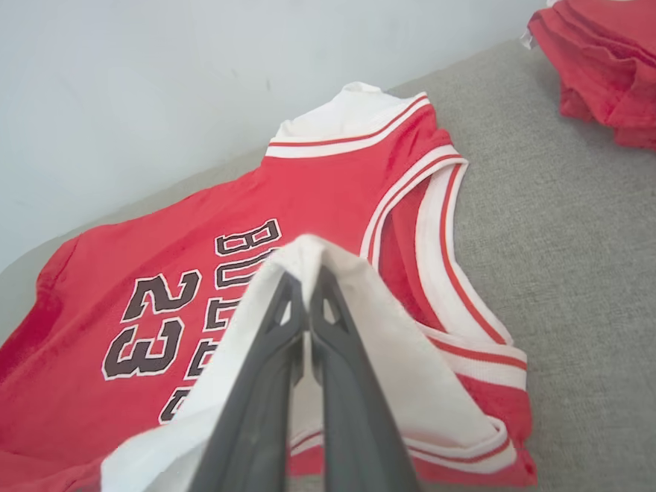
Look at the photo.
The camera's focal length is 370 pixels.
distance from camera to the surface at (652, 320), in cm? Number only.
15.6

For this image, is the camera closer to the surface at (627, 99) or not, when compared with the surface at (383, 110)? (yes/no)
Yes.

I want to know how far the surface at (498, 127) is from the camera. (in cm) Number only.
26.9

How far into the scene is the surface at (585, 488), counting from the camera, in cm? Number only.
13.2

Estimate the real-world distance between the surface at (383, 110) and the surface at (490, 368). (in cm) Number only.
23.1

